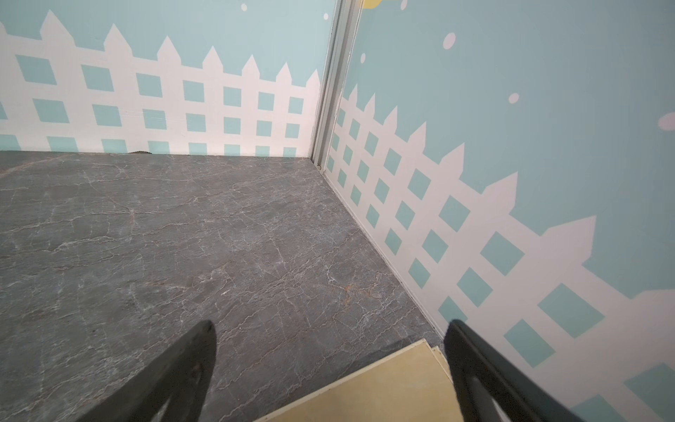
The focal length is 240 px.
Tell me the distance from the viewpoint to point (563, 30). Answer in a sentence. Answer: From the viewpoint of this photo, point (563, 30) is 18.3 cm away.
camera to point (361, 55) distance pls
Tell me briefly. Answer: The photo places point (361, 55) at a depth of 40.9 cm.
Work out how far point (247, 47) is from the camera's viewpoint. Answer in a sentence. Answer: The estimated depth of point (247, 47) from the camera is 41.1 cm.
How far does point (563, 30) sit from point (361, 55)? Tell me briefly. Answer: Point (361, 55) and point (563, 30) are 28.5 cm apart.
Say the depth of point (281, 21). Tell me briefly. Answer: The scene depth at point (281, 21) is 40.8 cm.
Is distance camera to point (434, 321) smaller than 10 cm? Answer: no
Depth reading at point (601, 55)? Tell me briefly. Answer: The camera is separated from point (601, 55) by 16.8 cm.
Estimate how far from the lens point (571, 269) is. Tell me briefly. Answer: In camera coordinates, point (571, 269) has a depth of 19.3 cm.
